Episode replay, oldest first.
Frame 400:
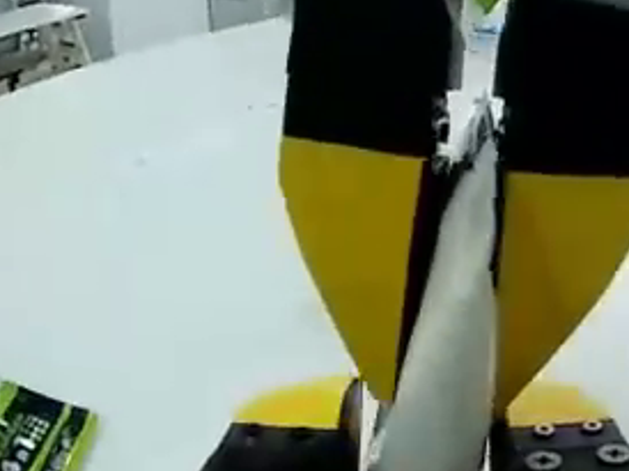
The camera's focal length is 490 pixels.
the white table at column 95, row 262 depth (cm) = 40.3
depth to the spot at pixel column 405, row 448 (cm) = 7.6
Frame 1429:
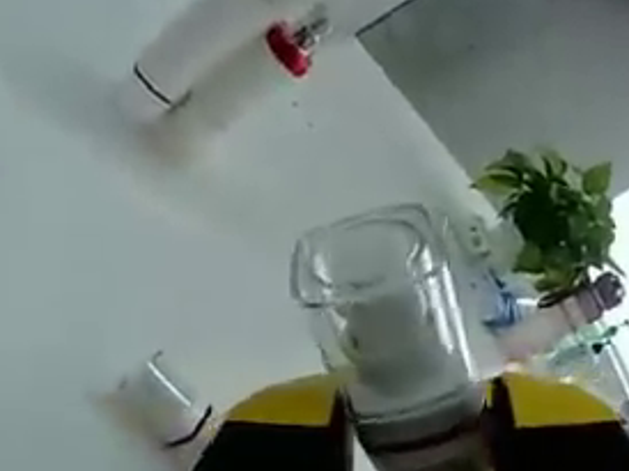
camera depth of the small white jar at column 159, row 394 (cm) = 23.6
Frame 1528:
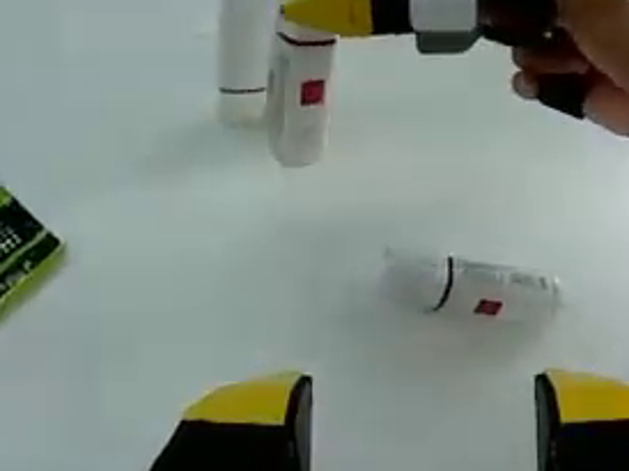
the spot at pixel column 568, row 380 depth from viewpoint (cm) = 9.3
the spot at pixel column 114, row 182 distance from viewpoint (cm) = 33.7
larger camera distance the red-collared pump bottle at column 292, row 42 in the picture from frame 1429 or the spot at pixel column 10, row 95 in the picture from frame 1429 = red-collared pump bottle at column 292, row 42 in the picture from frame 1429
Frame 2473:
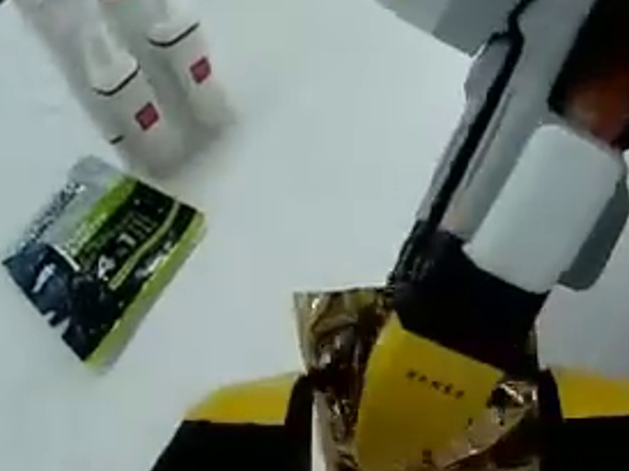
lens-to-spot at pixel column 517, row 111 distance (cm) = 8.2
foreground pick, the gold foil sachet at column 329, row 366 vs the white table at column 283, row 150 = gold foil sachet
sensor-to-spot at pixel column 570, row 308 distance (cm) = 20.8
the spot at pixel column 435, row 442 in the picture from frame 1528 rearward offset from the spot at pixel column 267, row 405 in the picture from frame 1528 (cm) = 14.0
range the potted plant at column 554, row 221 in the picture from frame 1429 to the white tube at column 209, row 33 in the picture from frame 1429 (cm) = 86.7
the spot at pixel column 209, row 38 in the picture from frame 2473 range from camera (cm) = 42.9
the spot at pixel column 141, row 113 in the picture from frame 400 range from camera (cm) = 70.6
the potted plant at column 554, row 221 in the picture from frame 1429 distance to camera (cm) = 93.3
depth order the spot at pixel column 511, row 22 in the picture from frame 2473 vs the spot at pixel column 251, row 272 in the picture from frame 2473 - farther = spot at pixel column 251, row 272 in the picture from frame 2473
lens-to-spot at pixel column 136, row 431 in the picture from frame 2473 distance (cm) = 23.2
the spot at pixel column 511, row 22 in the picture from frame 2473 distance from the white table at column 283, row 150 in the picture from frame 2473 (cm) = 22.0
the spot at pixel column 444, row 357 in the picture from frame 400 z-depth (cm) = 6.9
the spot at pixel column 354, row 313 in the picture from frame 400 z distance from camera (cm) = 7.5
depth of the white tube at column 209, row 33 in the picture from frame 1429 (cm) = 29.2
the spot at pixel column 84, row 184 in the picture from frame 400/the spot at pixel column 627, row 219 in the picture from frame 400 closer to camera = spot at pixel column 627, row 219 in the picture from frame 400
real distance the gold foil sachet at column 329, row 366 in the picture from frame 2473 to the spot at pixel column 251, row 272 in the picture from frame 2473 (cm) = 15.2
